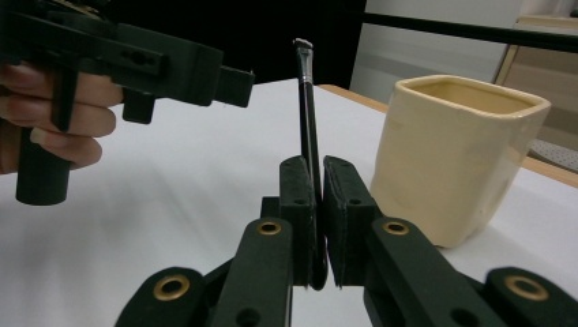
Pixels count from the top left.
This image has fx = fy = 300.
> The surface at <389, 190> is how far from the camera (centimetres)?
23.2
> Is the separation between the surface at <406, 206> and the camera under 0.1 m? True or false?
false
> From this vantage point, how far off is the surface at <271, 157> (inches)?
13.2
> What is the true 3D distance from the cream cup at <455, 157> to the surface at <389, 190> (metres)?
0.062
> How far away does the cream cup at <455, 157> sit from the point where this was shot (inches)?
7.1
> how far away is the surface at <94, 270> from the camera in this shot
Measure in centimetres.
19.1
